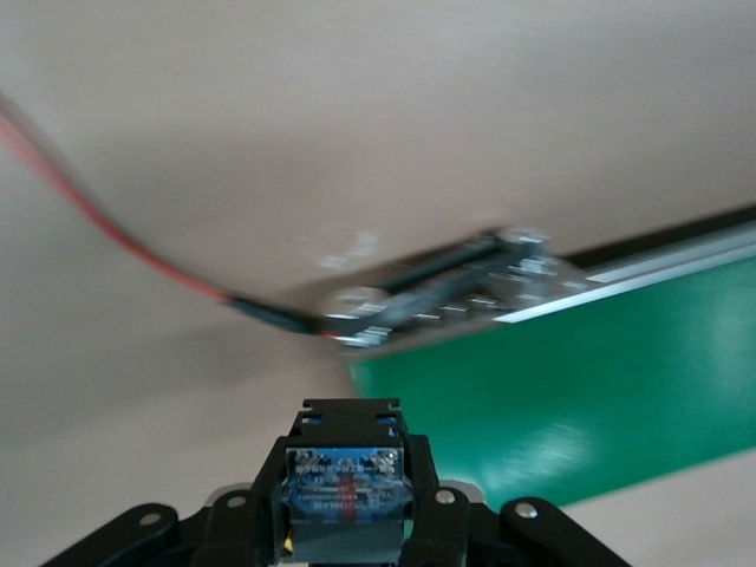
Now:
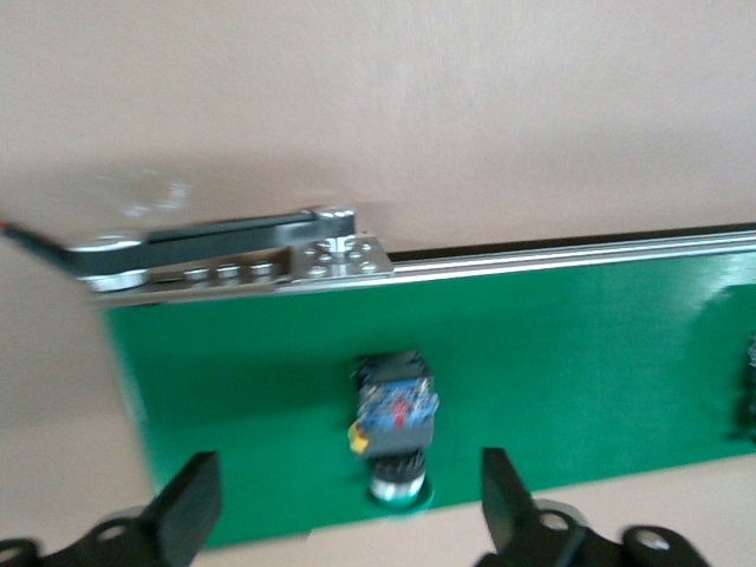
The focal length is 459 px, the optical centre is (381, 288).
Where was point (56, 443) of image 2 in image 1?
hidden
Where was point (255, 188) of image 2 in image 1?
[433, 222]
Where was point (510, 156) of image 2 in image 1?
[660, 146]
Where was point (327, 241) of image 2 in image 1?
[520, 263]
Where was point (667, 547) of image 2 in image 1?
on the gripper
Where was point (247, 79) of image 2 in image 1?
[422, 125]
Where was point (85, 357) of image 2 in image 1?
[294, 395]
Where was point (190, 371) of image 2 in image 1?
[427, 401]
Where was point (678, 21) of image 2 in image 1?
out of view
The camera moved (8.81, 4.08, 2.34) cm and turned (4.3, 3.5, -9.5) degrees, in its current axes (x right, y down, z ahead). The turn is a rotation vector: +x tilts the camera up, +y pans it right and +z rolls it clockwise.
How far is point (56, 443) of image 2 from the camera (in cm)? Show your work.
In image 1: hidden, so can't triangulate
Estimated depth ≈ 29.0 cm
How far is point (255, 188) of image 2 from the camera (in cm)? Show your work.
In image 1: (433, 222)
Lens distortion: small
Without the rotation = (433, 222) rotated by (-4.3, -3.5, 9.5) degrees = (412, 264)
Shift in x = 412 − 255 = 157 px
Pixels from centre = 412 − 381 = 31 px
Depth = (focal length × move right − pixels from centre × move ahead) / shift = (459 × 8.81 − 31 × 2.34) / 157 = (4043.79 − 72.54) / 157 = 3971.25 / 157 = 25.3 cm
